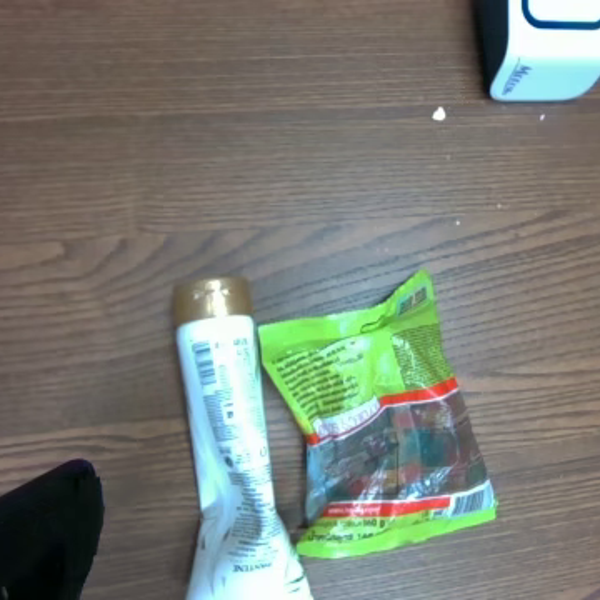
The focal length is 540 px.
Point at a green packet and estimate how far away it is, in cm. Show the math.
Pixel: (400, 490)
Opposite edges: (335, 315), (402, 544)
Size in pixels = √((402 − 335)² + (544 − 315)²) = 239 px
Physical size ≈ 15.3 cm
Distance from the camera = focal length × physical size ÷ size in pixels = 540 × 15.3 ÷ 239 = 34.6 cm
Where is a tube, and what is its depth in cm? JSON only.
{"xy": [249, 567], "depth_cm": 30.4}
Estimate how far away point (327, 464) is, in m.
0.343
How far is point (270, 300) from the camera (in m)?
0.377
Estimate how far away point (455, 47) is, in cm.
44.2
